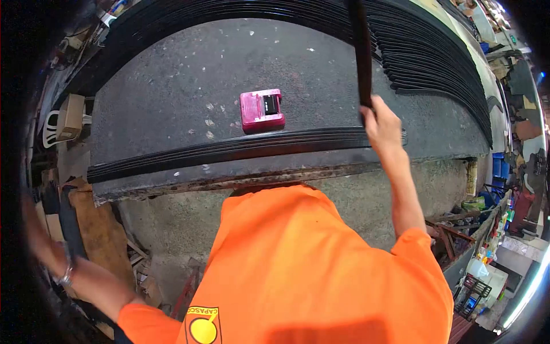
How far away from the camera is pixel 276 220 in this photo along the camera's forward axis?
1.017ft

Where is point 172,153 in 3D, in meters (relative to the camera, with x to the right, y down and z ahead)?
(-0.338, -0.067, 0.416)

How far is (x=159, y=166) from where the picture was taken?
40.4 centimetres

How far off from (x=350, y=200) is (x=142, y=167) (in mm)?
1428

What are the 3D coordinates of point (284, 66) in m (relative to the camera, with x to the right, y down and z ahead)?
(-0.022, -0.331, 0.451)

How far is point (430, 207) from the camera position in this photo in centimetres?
162.8

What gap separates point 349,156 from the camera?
504 mm

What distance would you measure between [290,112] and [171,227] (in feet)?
4.582

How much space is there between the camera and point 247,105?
41.6 cm

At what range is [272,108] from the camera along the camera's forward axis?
43.0 centimetres

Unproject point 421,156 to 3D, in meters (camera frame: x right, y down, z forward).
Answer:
(0.510, -0.080, 0.554)

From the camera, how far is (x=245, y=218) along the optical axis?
0.337 metres

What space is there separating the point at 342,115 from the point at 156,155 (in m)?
0.566

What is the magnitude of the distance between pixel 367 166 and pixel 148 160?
691mm

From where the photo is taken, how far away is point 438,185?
1.591 m

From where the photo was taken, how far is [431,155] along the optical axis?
1.846 feet
